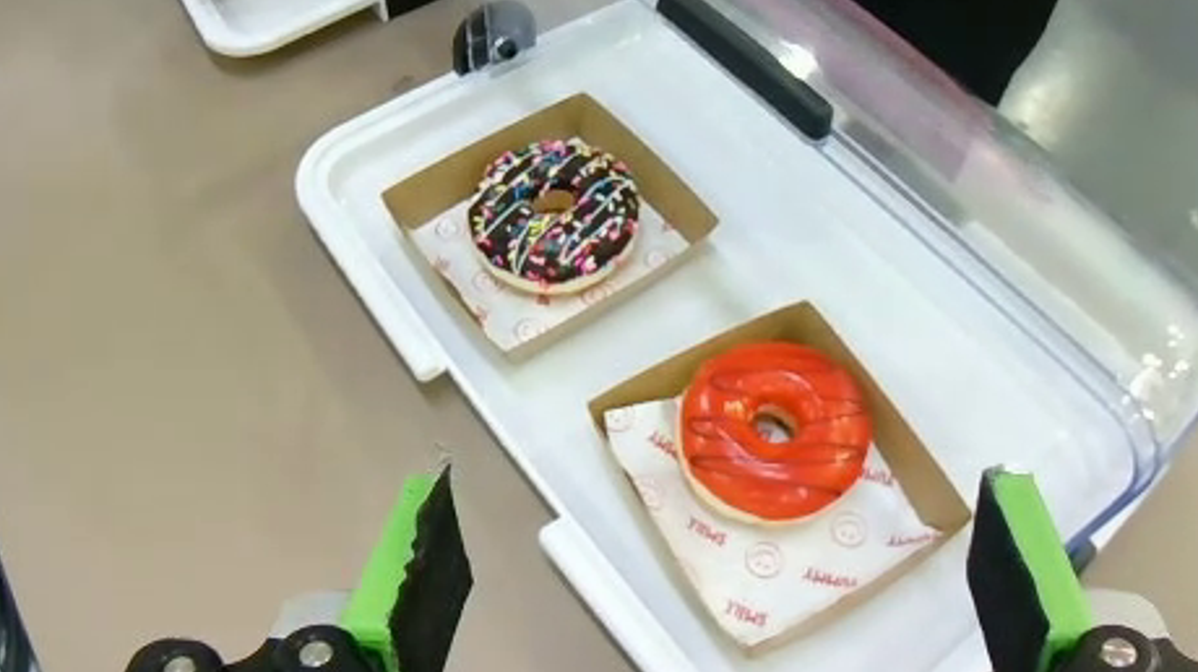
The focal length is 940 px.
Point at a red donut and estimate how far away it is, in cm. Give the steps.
Location: (774, 420)
Endpoints: (678, 432), (871, 432)
Size in pixels = 871 - 678 = 193 px
Actual size: about 9.1 cm
Distance from the camera = focal length * actual size / size in pixels = 940 * 9.1 / 193 = 44.3 cm
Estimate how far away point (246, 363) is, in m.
0.468
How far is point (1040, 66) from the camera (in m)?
2.122
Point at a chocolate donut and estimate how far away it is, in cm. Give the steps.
Location: (553, 212)
Endpoints: (470, 216), (636, 216)
Size in pixels = 636 - 470 = 166 px
Actual size: about 9.1 cm
Distance from the camera = focal length * actual size / size in pixels = 940 * 9.1 / 166 = 51.5 cm
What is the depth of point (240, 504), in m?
0.419
